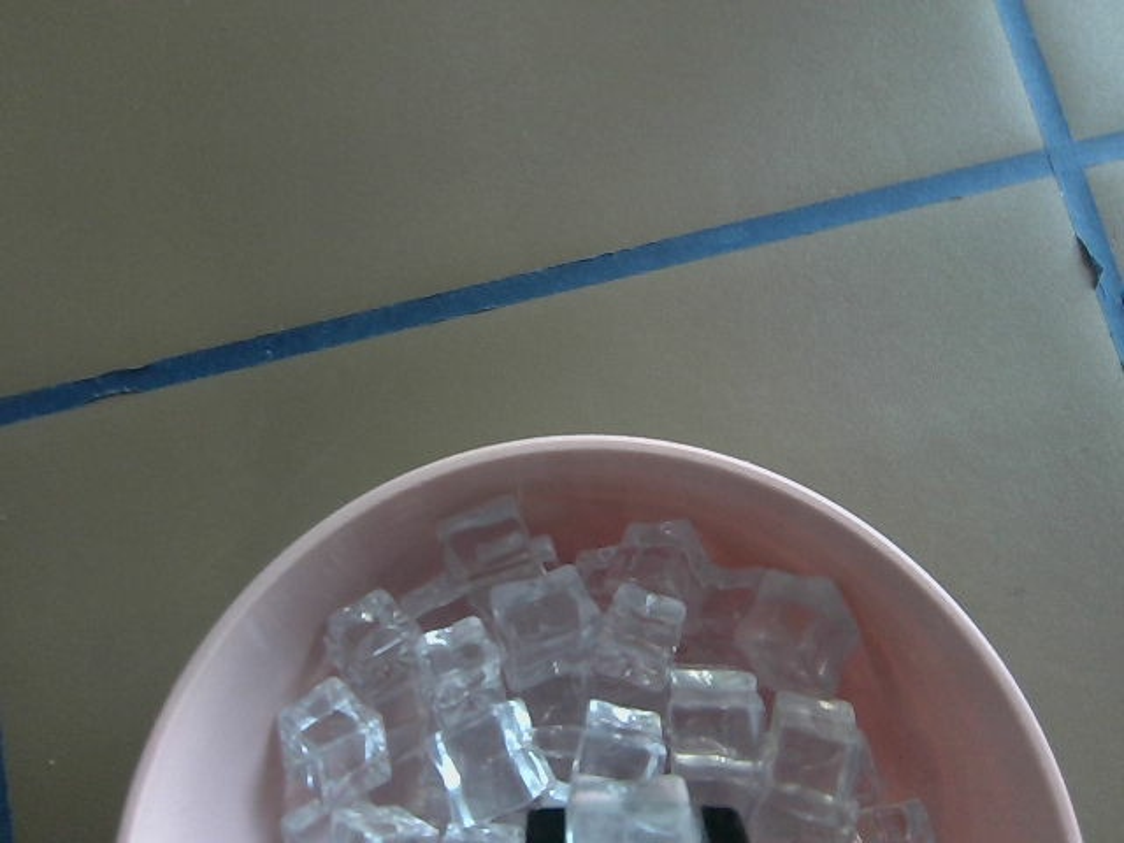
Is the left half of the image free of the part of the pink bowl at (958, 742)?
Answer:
yes
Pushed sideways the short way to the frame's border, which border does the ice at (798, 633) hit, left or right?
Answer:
right
